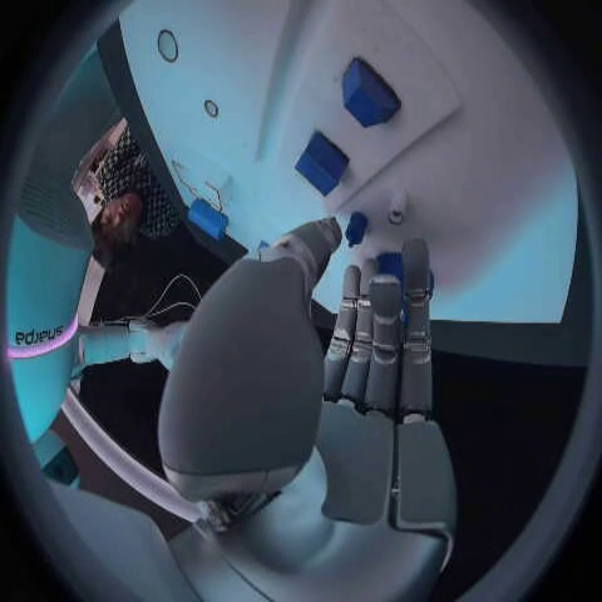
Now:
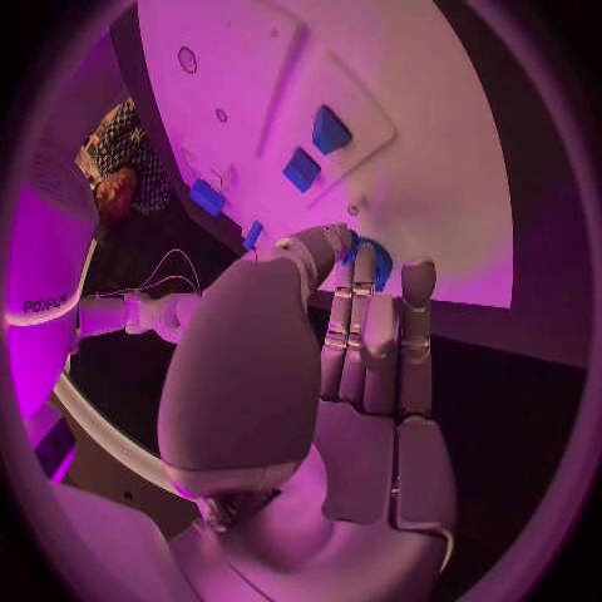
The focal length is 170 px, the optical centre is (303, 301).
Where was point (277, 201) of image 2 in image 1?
[287, 214]
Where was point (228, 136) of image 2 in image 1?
[222, 134]
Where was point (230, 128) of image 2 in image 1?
[222, 124]
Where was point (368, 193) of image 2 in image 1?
[412, 195]
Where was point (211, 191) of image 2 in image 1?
[210, 209]
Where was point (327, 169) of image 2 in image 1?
[360, 160]
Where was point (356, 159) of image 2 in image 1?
[404, 142]
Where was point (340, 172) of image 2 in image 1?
[379, 163]
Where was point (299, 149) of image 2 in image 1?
[317, 135]
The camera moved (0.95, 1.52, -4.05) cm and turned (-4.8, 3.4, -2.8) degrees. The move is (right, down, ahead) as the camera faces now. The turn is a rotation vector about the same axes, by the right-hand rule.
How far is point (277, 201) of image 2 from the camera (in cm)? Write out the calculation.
In image 1: (287, 214)
Lens distortion: too large to triangulate
Estimated depth ≈ 19.3 cm
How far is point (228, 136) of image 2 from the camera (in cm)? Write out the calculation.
In image 1: (222, 134)
Lens distortion: too large to triangulate
Estimated depth ≈ 12.5 cm
